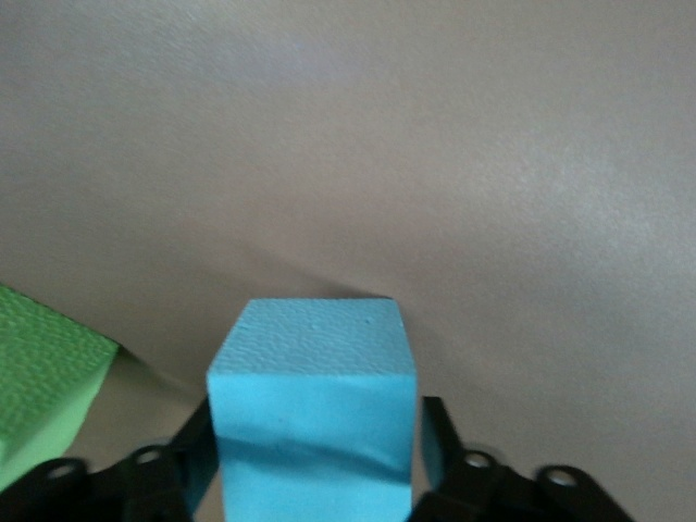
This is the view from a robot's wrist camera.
> Would a left-to-right scan of this photo reach the green block at (x=44, y=386) before the light blue block at (x=313, y=411)?
Yes.
> In image pixel coordinates, with x growing rightward, does the green block at (x=44, y=386) have a smaller x value than the light blue block at (x=313, y=411)?
Yes.
